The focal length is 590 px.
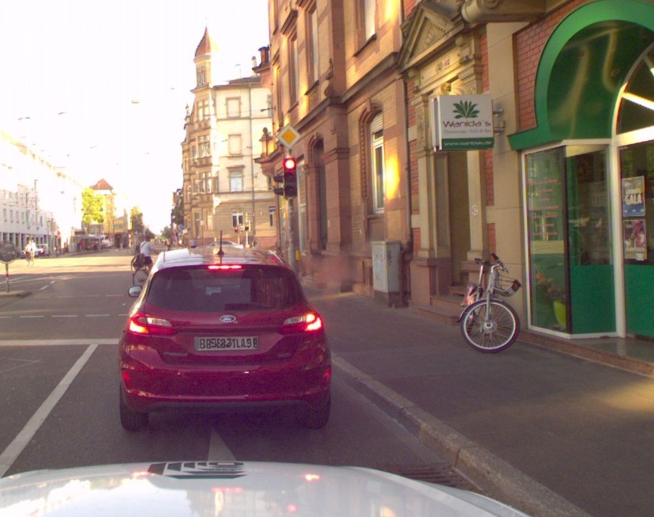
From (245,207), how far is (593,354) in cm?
5679

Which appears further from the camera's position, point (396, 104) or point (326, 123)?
point (326, 123)

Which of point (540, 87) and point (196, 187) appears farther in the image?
point (196, 187)

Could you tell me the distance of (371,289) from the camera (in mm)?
13724

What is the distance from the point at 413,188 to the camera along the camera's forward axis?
1164 cm

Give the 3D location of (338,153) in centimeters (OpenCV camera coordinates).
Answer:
(13, -260, 1505)

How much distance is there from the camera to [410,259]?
11813 millimetres

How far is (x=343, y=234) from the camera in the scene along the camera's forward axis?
15.1 metres

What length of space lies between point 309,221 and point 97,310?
303 inches

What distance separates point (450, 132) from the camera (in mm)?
8234

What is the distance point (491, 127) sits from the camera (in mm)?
8378

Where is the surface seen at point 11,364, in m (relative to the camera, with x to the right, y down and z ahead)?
(-3.94, 1.33, 6.68)

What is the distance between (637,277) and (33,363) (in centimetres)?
707

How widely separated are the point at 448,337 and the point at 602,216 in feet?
7.59

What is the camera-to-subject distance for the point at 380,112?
13435 millimetres

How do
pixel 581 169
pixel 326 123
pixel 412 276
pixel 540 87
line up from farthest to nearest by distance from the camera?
pixel 326 123, pixel 412 276, pixel 581 169, pixel 540 87

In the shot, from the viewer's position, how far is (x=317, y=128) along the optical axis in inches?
652

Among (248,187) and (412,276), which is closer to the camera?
(412,276)

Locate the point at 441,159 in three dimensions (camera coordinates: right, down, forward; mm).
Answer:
(1821, -1699, 10865)

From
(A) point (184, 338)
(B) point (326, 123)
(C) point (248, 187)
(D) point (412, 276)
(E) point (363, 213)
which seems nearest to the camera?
(A) point (184, 338)

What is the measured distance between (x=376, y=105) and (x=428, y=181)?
3.16 meters

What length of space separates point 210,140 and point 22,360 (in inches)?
2216

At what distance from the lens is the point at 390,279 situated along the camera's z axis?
12.0 m
